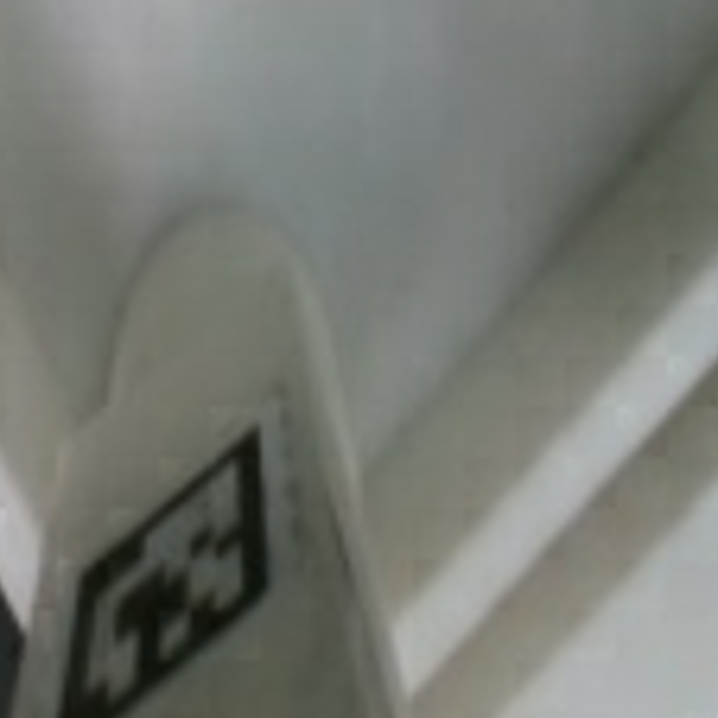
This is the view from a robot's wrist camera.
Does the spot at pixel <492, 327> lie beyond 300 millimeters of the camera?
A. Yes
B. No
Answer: B. No
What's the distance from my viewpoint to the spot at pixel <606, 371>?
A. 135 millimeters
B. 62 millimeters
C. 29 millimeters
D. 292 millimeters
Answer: A. 135 millimeters
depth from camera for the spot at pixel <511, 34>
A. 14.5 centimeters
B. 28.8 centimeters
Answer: A. 14.5 centimeters
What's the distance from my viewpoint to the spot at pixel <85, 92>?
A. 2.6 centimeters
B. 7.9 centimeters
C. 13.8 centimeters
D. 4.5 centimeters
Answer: C. 13.8 centimeters
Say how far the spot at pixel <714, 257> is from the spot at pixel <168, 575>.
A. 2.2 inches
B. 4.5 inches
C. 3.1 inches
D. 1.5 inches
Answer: C. 3.1 inches
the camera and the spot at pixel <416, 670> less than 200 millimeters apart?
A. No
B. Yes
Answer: B. Yes
